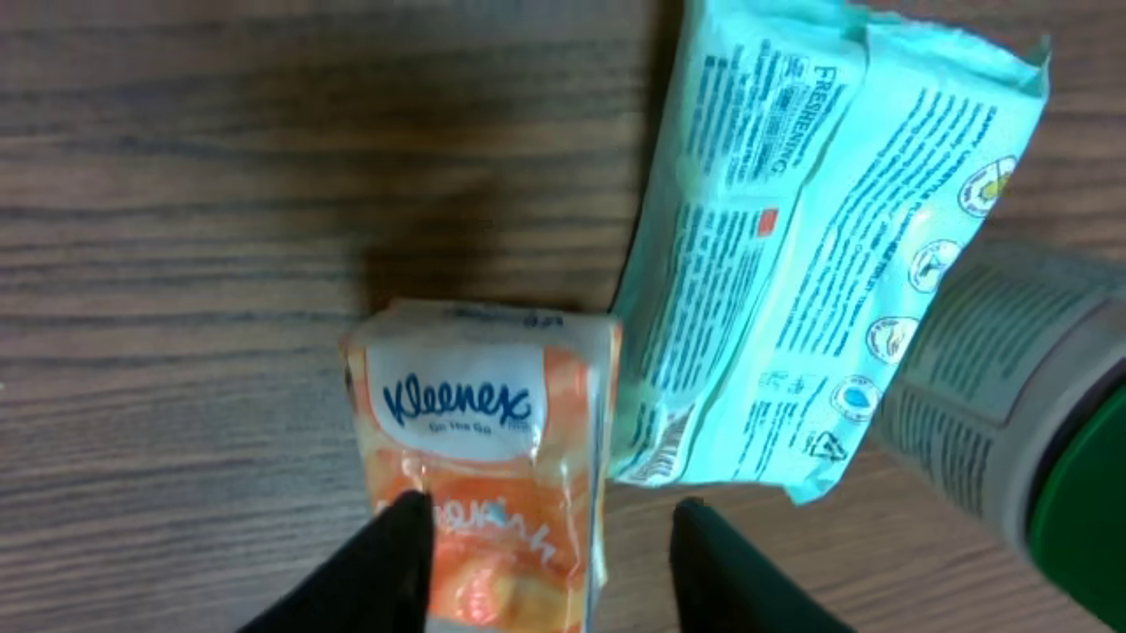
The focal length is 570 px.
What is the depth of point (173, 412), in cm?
12.7
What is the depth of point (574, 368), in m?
0.093
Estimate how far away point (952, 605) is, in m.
0.233
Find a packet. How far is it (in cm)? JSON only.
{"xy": [854, 115], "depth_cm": 10.2}
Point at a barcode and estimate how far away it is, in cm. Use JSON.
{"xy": [658, 466], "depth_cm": 13.4}
